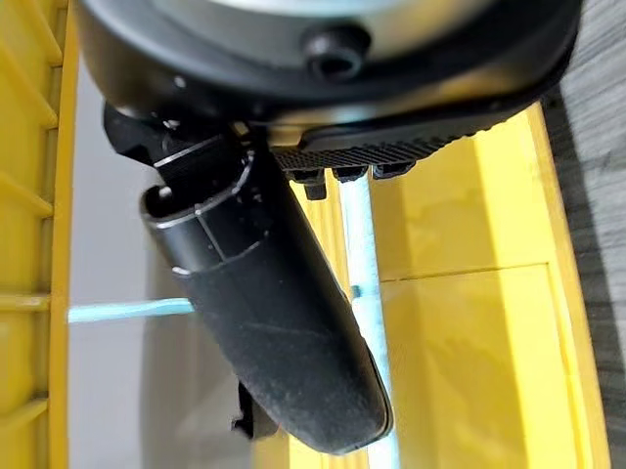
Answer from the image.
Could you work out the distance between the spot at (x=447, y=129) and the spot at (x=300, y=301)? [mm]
Around 50 millimeters

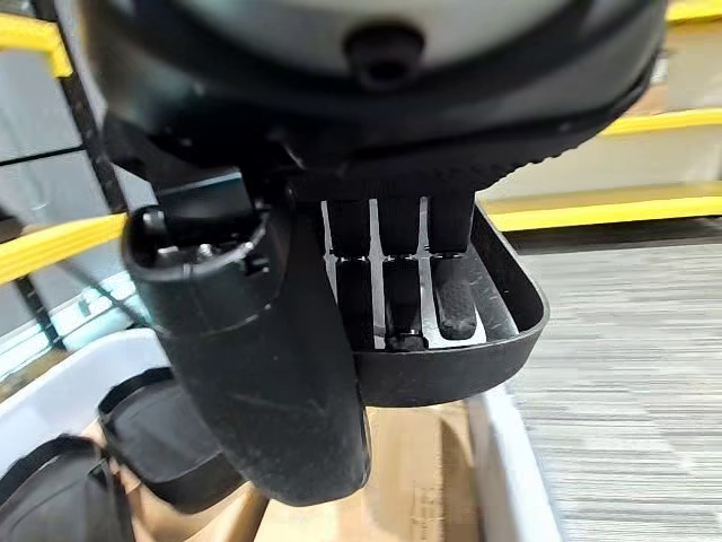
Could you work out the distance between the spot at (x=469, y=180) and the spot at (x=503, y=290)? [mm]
Around 103 millimeters

